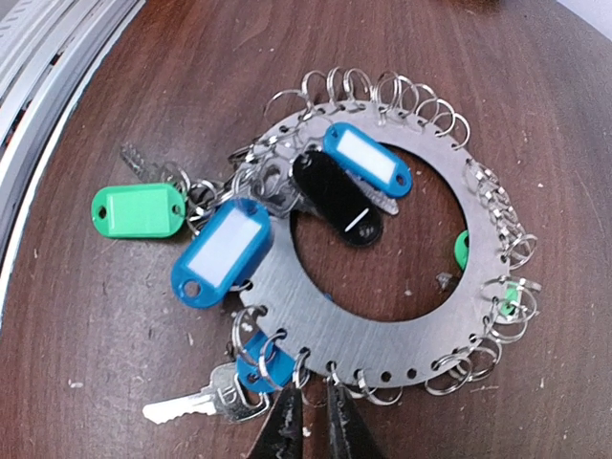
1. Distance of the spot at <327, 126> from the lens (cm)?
15.1 cm.
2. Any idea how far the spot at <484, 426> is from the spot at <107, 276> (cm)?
19.0 cm.
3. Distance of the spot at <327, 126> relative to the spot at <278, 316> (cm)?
9.0 cm.
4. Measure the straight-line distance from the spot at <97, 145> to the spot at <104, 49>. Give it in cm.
7.8 cm.
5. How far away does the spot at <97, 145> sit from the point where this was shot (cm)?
13.8 cm.
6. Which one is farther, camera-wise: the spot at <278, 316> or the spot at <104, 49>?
The spot at <104, 49>.
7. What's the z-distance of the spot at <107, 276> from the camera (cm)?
12.1 cm.
